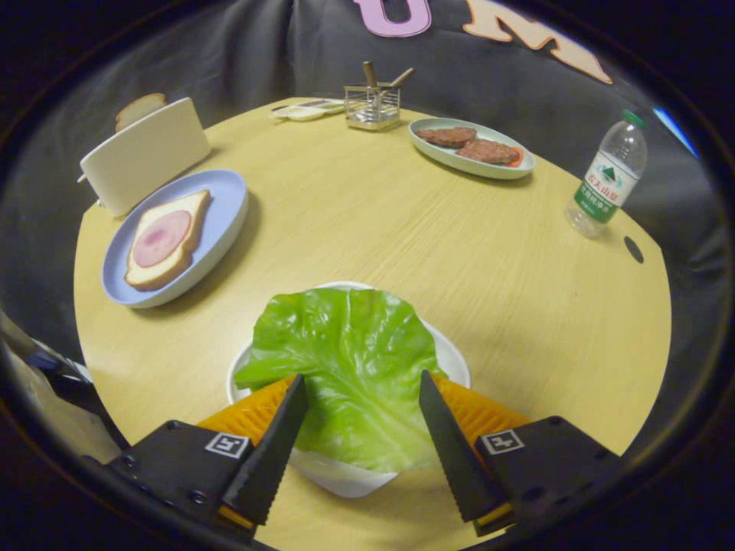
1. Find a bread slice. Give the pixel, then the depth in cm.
(x=166, y=241), 19.8 cm
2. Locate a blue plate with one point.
(x=225, y=217)
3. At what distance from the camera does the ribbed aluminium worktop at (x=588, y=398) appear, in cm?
I'd need a view that shows the ribbed aluminium worktop, and this one doesn't.
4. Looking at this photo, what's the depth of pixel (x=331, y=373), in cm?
13.6 cm.
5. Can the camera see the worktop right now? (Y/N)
Y.
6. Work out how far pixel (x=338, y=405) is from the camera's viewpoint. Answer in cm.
12.6 cm.
